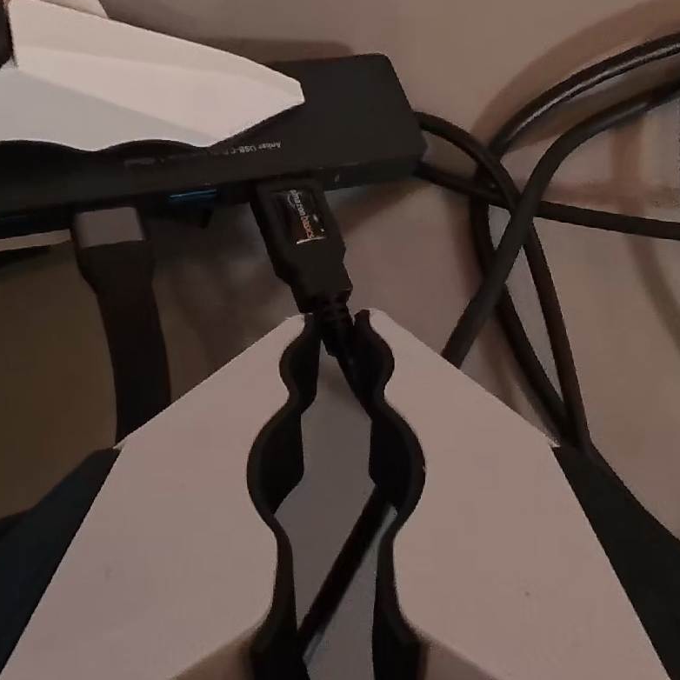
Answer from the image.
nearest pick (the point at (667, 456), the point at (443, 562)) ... point at (443, 562)
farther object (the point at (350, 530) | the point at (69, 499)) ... point at (350, 530)
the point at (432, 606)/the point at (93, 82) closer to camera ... point at (432, 606)
